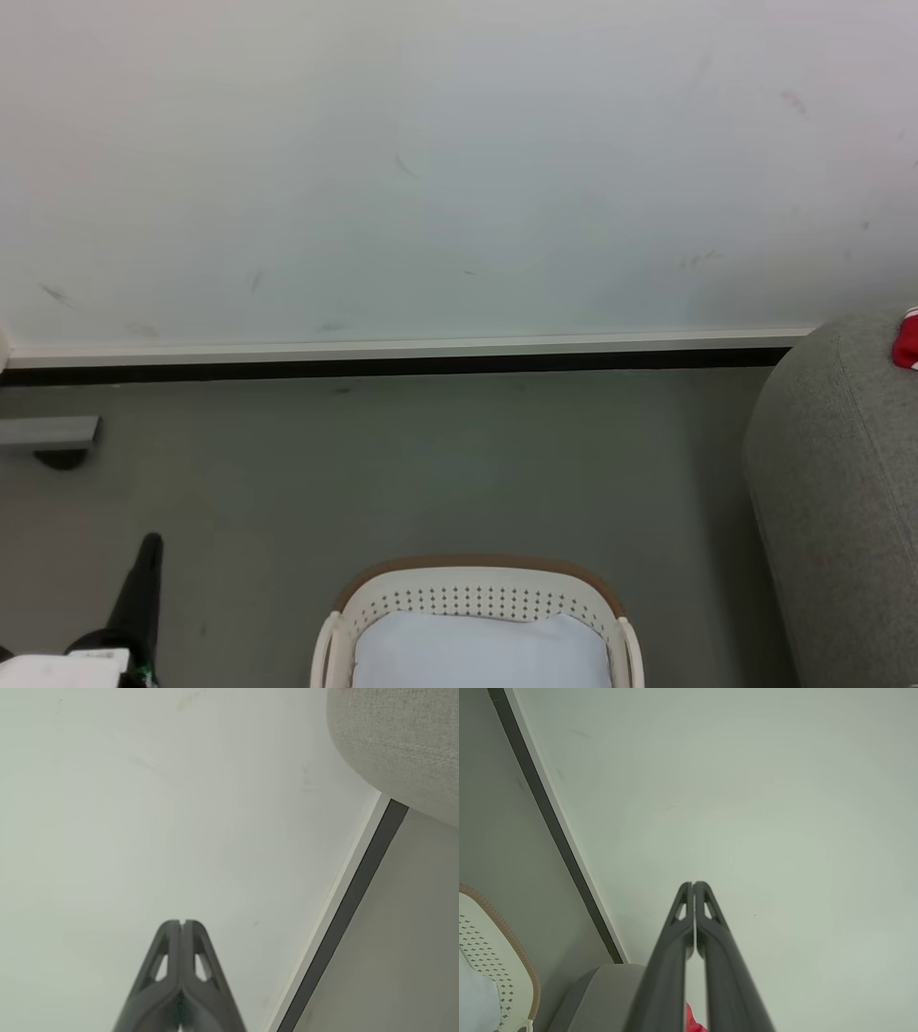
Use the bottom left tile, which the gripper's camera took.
Between the spot at pixel 218,715 and the spot at pixel 67,972, how far is it? Report lengths in mm. Leave out the unit.
554
Distance of the spot at pixel 218,715 from the lens? Report lengths in mm. Leave out the unit.
611
Quick one: depth of the spot at pixel 277,693? Report lengths in mm. Leave out the unit.
619
In this picture, how far from the camera is the spot at pixel 324,860? Report lengths in mm. Leave out the unit.
748
